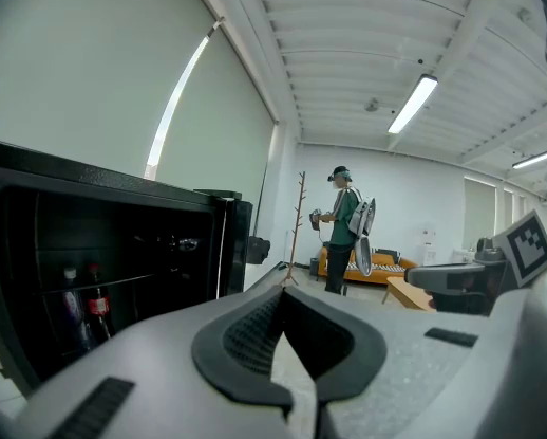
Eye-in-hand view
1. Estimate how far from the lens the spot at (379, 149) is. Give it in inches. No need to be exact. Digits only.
109
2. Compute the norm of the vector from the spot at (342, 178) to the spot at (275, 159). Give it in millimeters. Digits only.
1171
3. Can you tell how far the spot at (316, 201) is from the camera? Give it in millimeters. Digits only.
3252
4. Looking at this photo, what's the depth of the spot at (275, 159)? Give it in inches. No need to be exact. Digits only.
96
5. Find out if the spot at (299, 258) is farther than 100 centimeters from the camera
Yes
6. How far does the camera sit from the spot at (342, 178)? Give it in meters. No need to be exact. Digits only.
1.73
